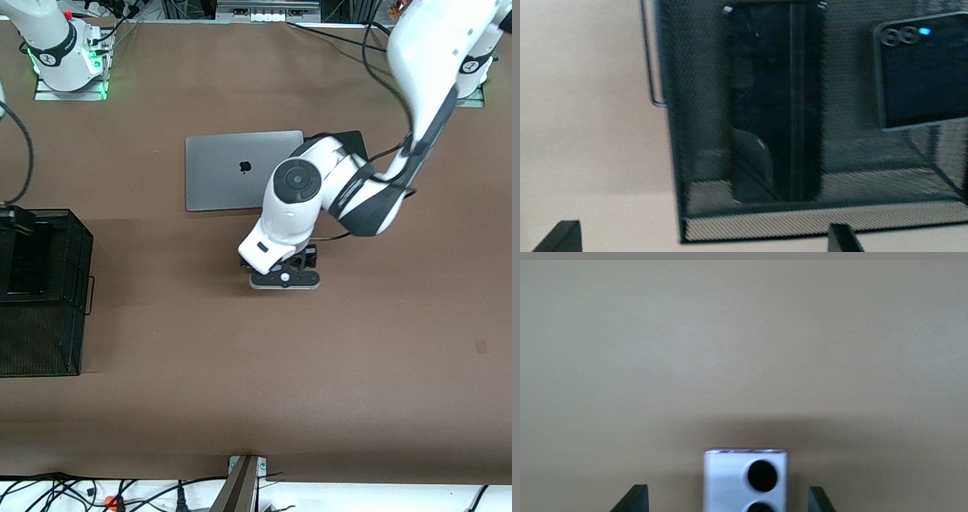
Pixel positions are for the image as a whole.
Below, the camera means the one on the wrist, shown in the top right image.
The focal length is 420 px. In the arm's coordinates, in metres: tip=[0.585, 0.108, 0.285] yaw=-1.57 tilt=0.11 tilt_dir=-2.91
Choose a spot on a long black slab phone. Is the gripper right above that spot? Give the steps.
Long black slab phone: pixel (777, 100)
Where the gripper would land: (716, 77)
Offset right in the image ≈ 0.047 m
Offset up in the image ≈ 0.010 m, after correcting for the viewing angle (in raw pixels, the point is below the landing spot)
Image right, in the arm's axes = (cos(yaw), sin(yaw)) = (cos(-1.57), sin(-1.57)) = (0.001, -1.000)
Image up, in the arm's axes = (-sin(yaw), cos(yaw)) = (1.000, 0.001)
Move = offset right × image right + offset up × image up = 0.047 × (0.001, -1.000) + 0.010 × (1.000, 0.001) = (0.010, -0.047) m
Target = tip + move = (0.585, 0.108) + (0.010, -0.047) = (0.595, 0.061) m
Distance to move = √(0.010² + (-0.047)²) = 0.048 m
Lined up (within 0.02 m)? 0.048 ≥ 0.02, so no
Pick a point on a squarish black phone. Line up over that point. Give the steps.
Squarish black phone: pixel (927, 70)
Where the gripper would land: (716, 77)
Offset right in the image ≈ 0.155 m
Offset up in the image ≈ 0.033 m
Image right, in the arm's axes = (cos(yaw), sin(yaw)) = (cos(-1.57), sin(-1.57)) = (0.001, -1.000)
Image up, in the arm's axes = (-sin(yaw), cos(yaw)) = (1.000, 0.001)
Move = offset right × image right + offset up × image up = 0.155 × (0.001, -1.000) + 0.033 × (1.000, 0.001) = (0.033, -0.155) m
Target = tip + move = (0.585, 0.108) + (0.033, -0.155) = (0.618, -0.047) m
Distance to move = √(0.033² + (-0.155)²) = 0.158 m
Lined up to begin with (within 0.02 m)? 0.158 ≥ 0.02, so no
